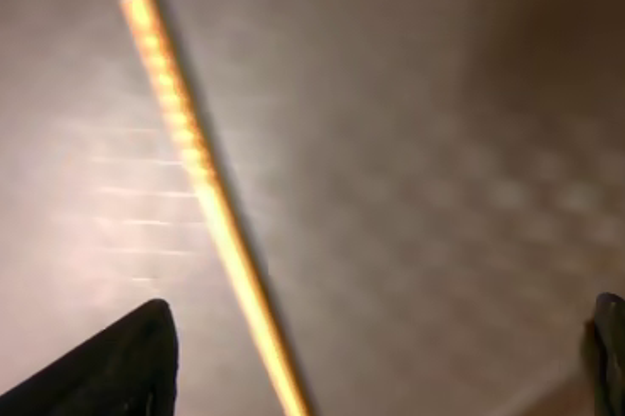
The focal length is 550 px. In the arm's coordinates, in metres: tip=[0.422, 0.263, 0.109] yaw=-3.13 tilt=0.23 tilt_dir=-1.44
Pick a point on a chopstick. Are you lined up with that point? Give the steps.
Chopstick: pixel (216, 208)
Going straight down, the gripper lands at: (381, 174)
Offset right in the picture: about -0.063 m
Offset up in the picture: about -0.014 m
Picture right, in the arm's axes = (cos(yaw), sin(yaw)) = (cos(-3.13), sin(-3.13)) = (-1.000, -0.012)
Picture up, in the arm's axes = (-sin(yaw), cos(yaw)) = (0.012, -1.000)
Move = offset right * picture right + offset up * picture up = -0.063 * (-1.000, -0.012) + (-0.014) * (0.012, -1.000) = (0.063, 0.015) m
Target = tip + move = (0.422, 0.263) + (0.063, 0.015) = (0.485, 0.278) m
Length of the move = sqrt(0.063^2 + 0.015^2) = 0.065 m
Lined up (within 0.02 m)? 0.065 >= 0.02, so no
